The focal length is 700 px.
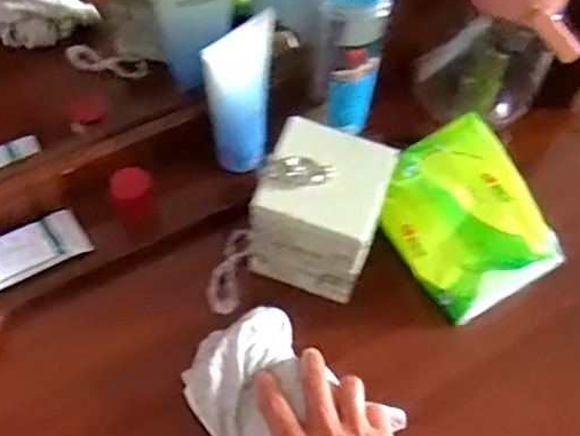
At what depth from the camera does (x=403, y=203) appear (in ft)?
1.805

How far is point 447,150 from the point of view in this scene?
553 millimetres

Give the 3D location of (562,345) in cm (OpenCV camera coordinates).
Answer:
(22.2, 10.3, 56.6)

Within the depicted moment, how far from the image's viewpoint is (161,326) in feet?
2.049

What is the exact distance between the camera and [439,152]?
55.1 cm

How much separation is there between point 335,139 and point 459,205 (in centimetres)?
11.0

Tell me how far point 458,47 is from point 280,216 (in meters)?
0.261

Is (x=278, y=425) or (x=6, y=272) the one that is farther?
(x=6, y=272)

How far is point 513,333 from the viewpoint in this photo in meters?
0.577

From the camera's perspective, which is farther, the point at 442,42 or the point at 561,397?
the point at 442,42

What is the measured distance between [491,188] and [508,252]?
53 mm

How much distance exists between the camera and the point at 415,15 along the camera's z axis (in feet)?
2.020

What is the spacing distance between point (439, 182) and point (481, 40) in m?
0.161

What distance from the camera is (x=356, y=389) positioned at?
0.473m

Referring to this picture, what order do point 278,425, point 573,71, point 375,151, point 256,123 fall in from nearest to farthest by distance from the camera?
point 278,425 → point 375,151 → point 256,123 → point 573,71

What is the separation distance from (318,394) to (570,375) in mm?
232

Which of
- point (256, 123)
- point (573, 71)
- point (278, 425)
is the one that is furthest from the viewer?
point (573, 71)

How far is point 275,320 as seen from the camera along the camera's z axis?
52.6cm

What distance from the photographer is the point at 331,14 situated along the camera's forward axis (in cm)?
48.1

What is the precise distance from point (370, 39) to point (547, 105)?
248 mm

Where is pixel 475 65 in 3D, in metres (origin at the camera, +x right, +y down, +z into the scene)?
(0.165, -0.136, 0.625)

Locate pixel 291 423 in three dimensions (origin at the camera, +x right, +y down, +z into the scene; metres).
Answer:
(0.001, 0.132, 0.448)
